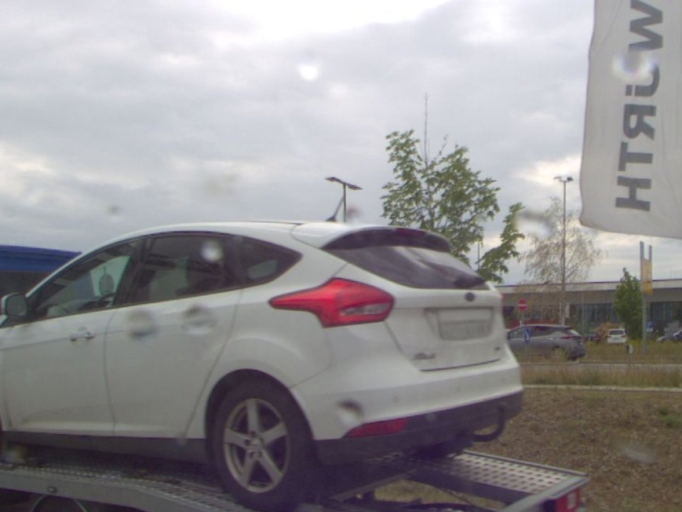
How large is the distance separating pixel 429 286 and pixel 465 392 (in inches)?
20.7

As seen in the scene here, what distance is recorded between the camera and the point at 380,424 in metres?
3.41

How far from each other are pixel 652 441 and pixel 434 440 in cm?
918

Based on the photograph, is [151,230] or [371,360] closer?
[371,360]

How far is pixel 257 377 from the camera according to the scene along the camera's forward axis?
400cm

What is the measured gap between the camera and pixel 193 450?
3.99m

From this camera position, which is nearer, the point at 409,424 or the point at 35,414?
the point at 409,424

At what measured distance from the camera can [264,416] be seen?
3717 mm

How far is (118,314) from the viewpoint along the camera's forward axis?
445 centimetres

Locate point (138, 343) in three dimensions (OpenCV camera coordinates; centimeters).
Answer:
(-109, 46, 427)

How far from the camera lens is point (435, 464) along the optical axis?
4.74 metres

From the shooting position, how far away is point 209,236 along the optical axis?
4.16 m

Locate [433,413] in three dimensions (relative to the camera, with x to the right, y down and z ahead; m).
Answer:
(0.43, 0.70, 3.51)

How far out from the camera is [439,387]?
11.7ft

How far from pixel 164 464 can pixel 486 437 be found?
2.08m

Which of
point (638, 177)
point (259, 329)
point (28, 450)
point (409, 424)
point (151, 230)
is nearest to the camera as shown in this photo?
point (409, 424)

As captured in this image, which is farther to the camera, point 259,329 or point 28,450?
point 28,450

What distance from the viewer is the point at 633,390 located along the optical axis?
14614mm

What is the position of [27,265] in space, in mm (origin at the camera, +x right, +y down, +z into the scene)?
(-2702, 97, 6974)

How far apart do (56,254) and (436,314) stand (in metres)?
4.50

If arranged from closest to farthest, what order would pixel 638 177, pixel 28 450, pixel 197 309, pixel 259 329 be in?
pixel 259 329 < pixel 197 309 < pixel 28 450 < pixel 638 177

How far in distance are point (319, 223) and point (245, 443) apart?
3.86 feet

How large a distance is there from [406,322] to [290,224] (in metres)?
0.86
